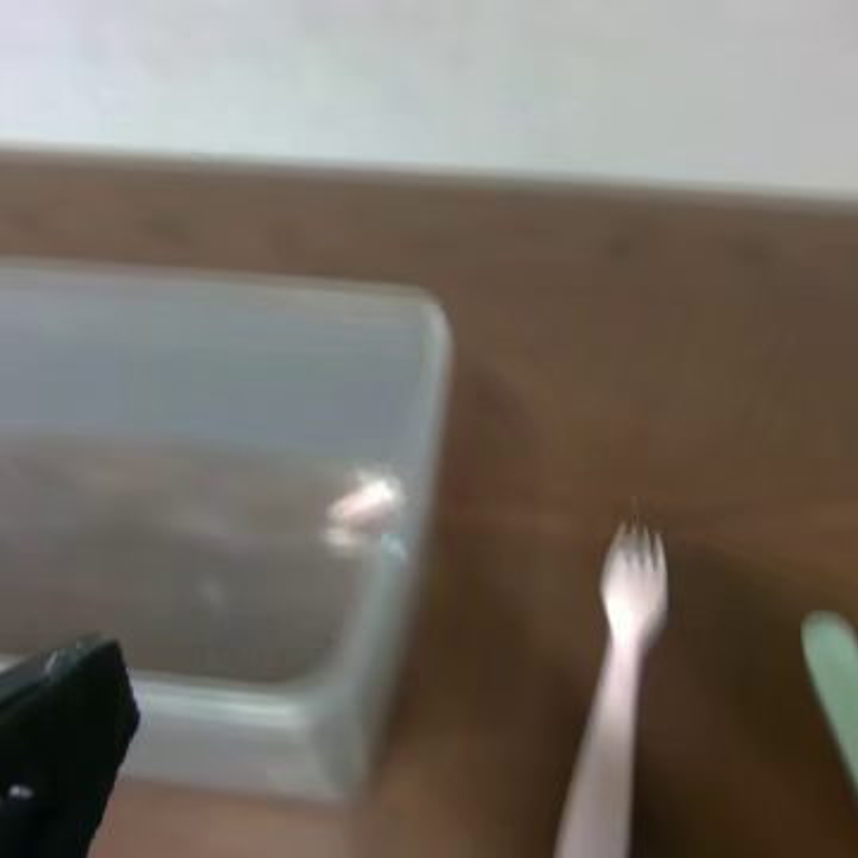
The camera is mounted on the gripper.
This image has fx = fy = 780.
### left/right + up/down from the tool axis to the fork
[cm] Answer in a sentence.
Aligning the claw with the fork in the end effector's frame takes 3.8 cm to the right and 16.3 cm down.

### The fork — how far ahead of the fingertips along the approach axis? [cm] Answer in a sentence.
The approach depth from the fingertips to the fork is about 11.9 cm.

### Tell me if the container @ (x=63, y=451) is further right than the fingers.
no

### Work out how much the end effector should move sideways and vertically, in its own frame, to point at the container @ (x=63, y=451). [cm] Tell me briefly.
It's 21.9 cm to the left and 10.4 cm down.

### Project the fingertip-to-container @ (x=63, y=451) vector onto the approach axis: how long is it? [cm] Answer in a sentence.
Along the gripper's pointing direction, the container @ (x=63, y=451) lies ahead of the fingertips by 27.8 cm.

